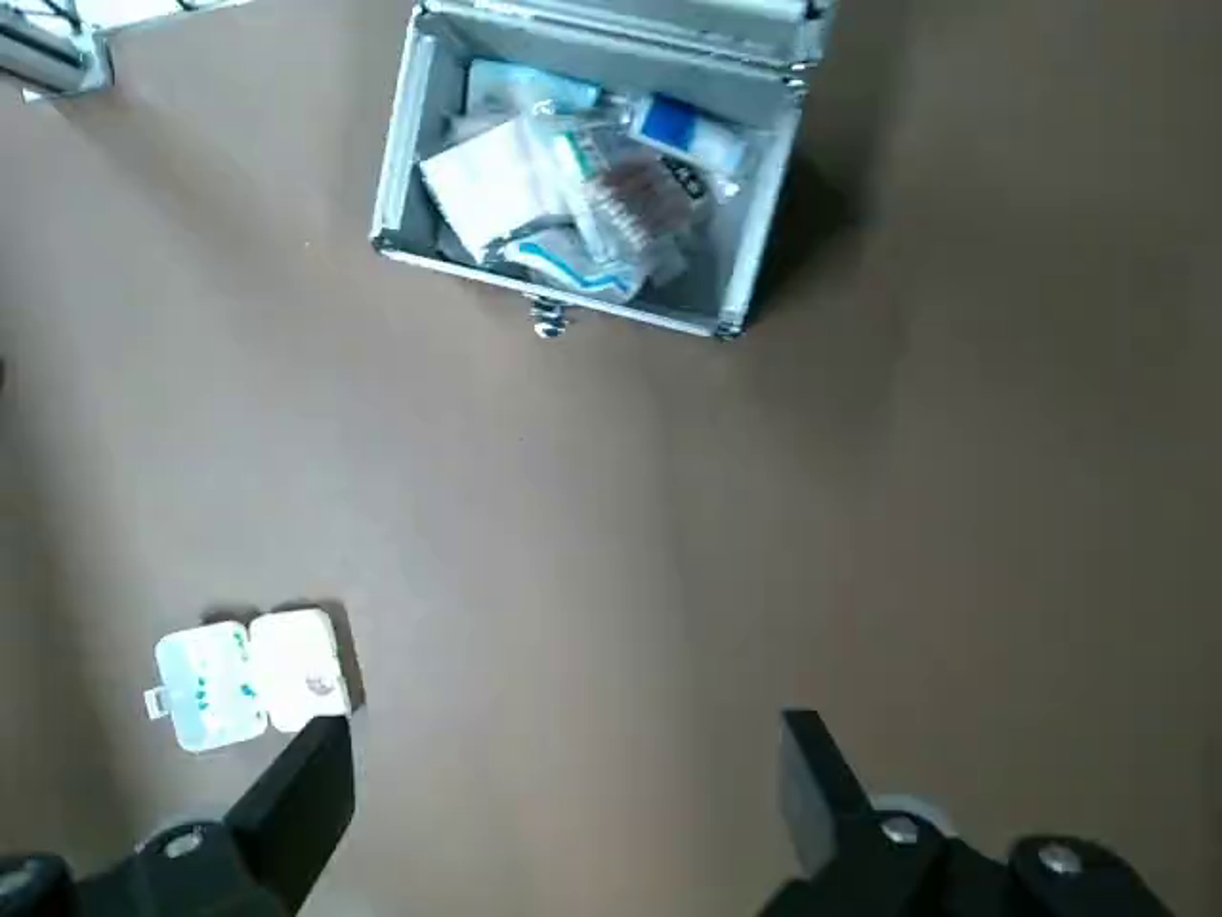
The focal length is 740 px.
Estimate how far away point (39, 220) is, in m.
0.643
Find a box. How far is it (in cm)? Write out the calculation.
Position in the image: (739, 58)
Opposite edges: (383, 164), (786, 169)
Span in pixels = √((786 - 383)² + (169 - 164)²) = 403 px
Physical span ≈ 25.8 cm
Depth = focal length × physical span / span in pixels = 740 × 25.8 / 403 = 47.4 cm
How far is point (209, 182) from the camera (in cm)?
61.6
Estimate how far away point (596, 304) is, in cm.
47.3
